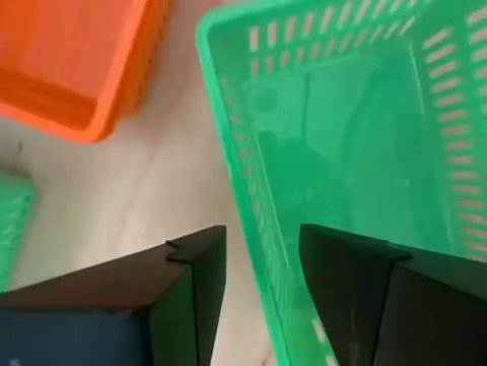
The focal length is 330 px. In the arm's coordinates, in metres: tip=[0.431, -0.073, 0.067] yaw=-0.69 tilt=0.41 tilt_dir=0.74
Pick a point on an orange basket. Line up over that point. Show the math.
Orange basket: at (43, 60)
Going straight down, the gripper lands at: (241, 229)
Error right in the picture ~ -0.104 m
Error up in the picture ~ 0.089 m
Picture right, in the arm's axes = (cos(yaw), sin(yaw)) = (cos(-0.69), sin(-0.69)) = (0.771, -0.637)
Picture up, in the arm's axes = (-sin(yaw), cos(yaw)) = (0.637, 0.771)
Move = error right * picture right + error up * picture up = -0.104 * (0.771, -0.637) + 0.089 * (0.637, 0.771) = (-0.023, 0.135) m
New position = tip + move = (0.431, -0.073) + (-0.023, 0.135) = (0.408, 0.062) m
Distance to move = sqrt((-0.023)**2 + 0.135**2) = 0.137 m
Already lined up (within 0.02 m)? 0.137 >= 0.02, so no
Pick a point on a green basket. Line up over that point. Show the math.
Green basket: at (379, 96)
Going straight down, the gripper lands at: (241, 229)
Error right in the picture ~ 0.073 m
Error up in the picture ~ 0.070 m
Picture right, in the arm's axes = (cos(yaw), sin(yaw)) = (cos(-0.69), sin(-0.69)) = (0.771, -0.637)
Picture up, in the arm's axes = (-sin(yaw), cos(yaw)) = (0.637, 0.771)
Move = error right * picture right + error up * picture up = 0.073 * (0.771, -0.637) + 0.070 * (0.637, 0.771) = (0.101, 0.007) m
New position = tip + move = (0.431, -0.073) + (0.101, 0.007) = (0.532, -0.066) m
Distance to move = sqrt(0.101**2 + 0.007**2) = 0.101 m
Already lined up (within 0.02 m)? 0.101 >= 0.02, so no
